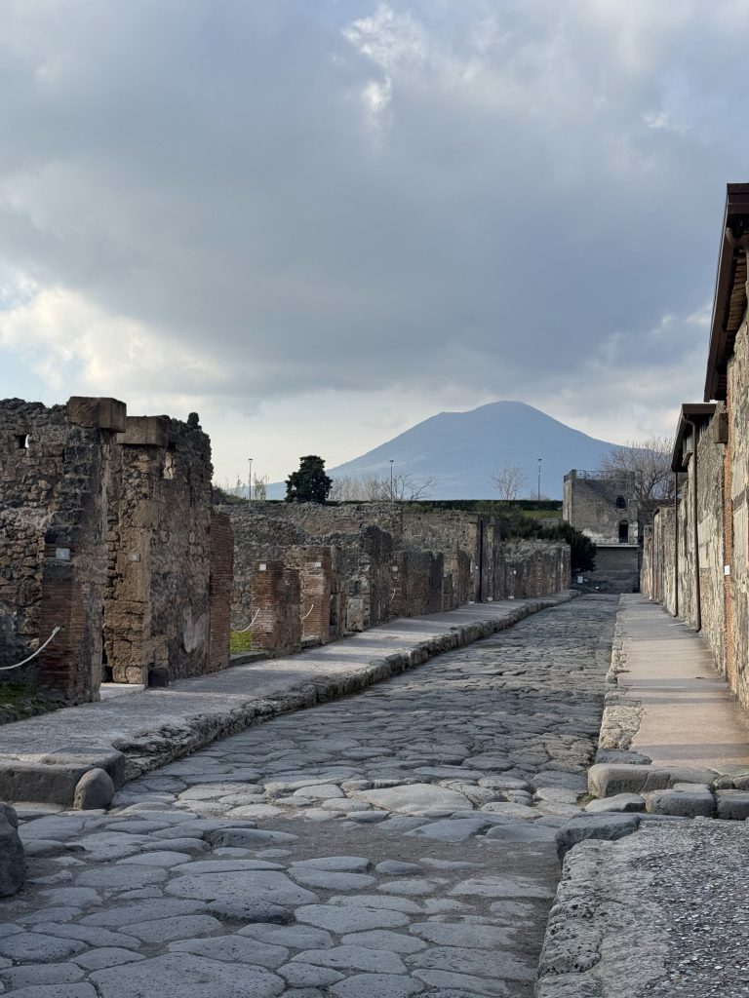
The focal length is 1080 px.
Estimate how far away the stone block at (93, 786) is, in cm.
547.3
